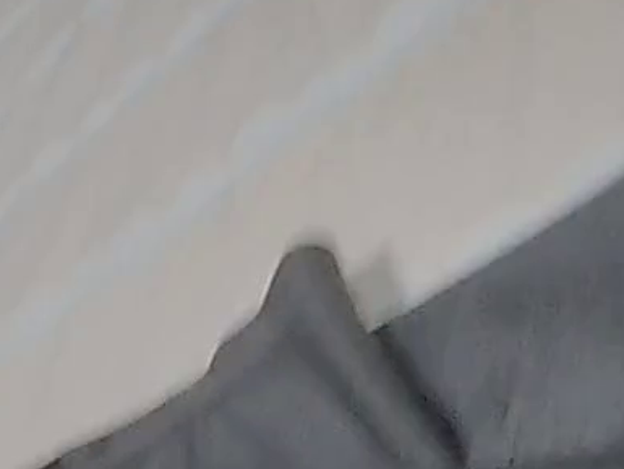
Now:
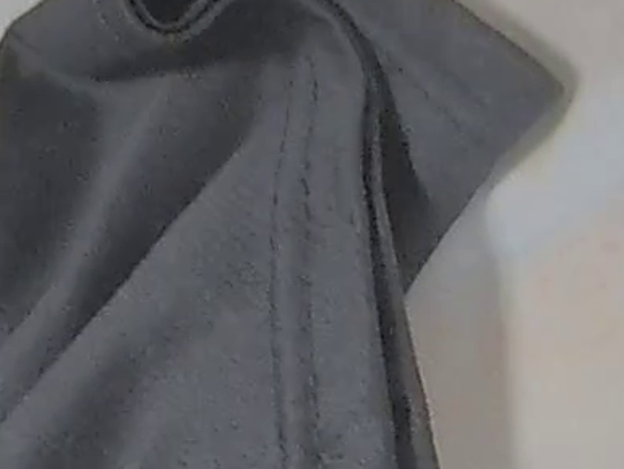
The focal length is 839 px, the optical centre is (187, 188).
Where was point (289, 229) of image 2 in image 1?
moved
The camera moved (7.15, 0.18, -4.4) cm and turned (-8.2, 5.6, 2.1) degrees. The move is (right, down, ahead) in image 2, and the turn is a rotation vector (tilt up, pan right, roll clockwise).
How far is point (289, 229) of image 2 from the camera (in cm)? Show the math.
Match in image 1: it moved, so can't triangulate
Depth by eye: about 13.6 cm
